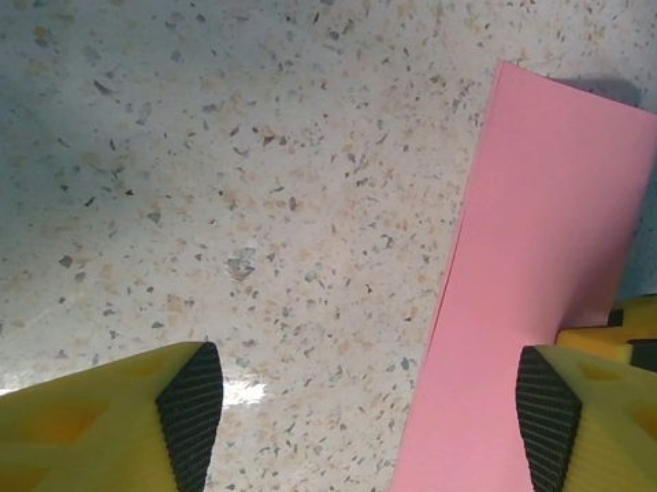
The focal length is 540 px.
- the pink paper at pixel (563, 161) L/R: right
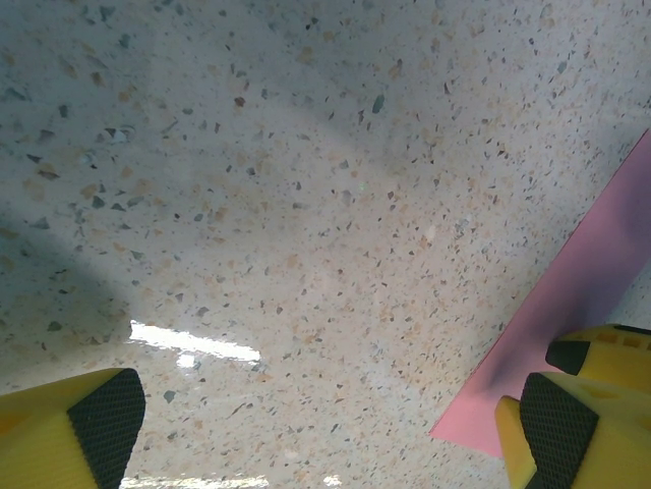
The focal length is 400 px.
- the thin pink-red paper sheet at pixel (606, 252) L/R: right
